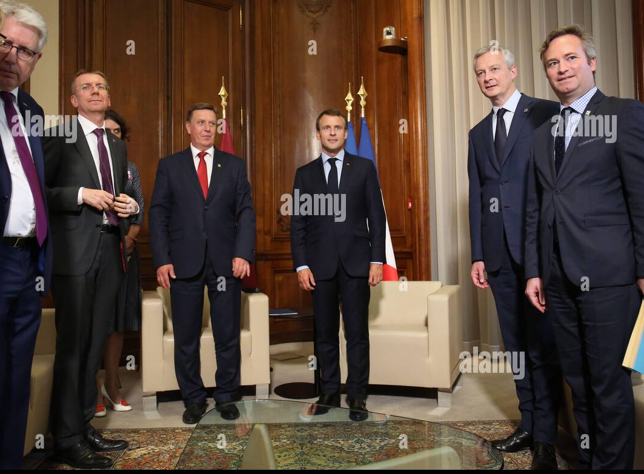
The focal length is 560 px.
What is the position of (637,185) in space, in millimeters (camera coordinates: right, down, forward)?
(997, -164, 1787)

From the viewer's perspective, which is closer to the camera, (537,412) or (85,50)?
(537,412)

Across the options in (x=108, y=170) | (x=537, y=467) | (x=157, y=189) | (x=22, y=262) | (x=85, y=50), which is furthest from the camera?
(x=85, y=50)

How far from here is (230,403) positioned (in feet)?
6.84

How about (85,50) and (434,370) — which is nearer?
(434,370)

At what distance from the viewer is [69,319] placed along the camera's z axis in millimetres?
2327

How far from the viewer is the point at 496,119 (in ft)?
8.49

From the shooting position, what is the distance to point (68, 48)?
4.28 meters

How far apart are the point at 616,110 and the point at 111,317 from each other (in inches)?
89.2

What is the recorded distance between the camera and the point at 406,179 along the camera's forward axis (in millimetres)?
5178

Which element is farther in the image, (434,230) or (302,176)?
(434,230)

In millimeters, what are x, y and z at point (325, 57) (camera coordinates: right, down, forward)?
(35, -1776, 5535)

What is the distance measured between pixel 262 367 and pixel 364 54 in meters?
3.43

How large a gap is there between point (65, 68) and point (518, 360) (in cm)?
381

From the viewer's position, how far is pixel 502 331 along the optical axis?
2.53 m

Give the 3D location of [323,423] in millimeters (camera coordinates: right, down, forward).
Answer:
(6, 619, 1866)

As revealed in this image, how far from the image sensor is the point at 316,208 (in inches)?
122

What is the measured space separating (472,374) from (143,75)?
11.8ft

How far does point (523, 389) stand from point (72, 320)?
6.40ft

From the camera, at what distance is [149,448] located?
2.49 meters

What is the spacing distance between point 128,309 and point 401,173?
2.94 m

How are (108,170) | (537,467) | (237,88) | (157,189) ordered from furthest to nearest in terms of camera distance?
(237,88) → (157,189) → (108,170) → (537,467)

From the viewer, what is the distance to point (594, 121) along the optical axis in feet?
6.28
